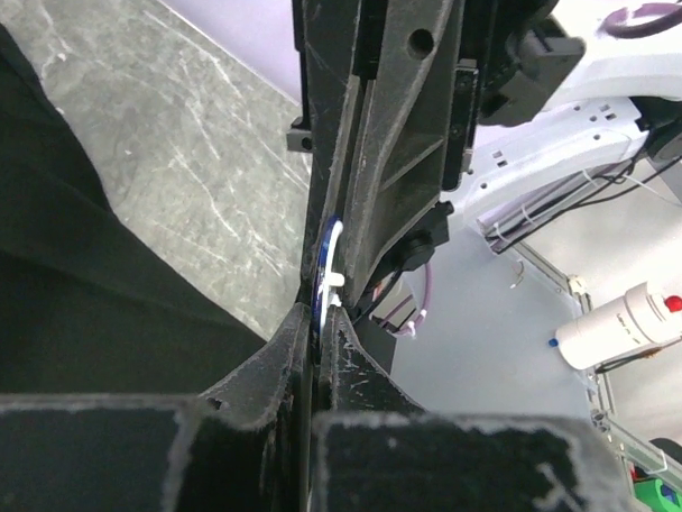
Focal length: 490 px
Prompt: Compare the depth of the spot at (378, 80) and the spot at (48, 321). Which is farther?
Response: spot at (48, 321)

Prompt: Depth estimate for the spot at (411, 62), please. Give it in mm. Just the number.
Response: 144

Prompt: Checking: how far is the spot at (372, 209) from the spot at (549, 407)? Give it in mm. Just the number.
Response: 633

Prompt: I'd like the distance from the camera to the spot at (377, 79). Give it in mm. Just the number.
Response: 145

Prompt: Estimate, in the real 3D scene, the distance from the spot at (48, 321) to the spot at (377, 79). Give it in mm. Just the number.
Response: 303

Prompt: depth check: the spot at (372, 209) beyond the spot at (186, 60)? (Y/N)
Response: N

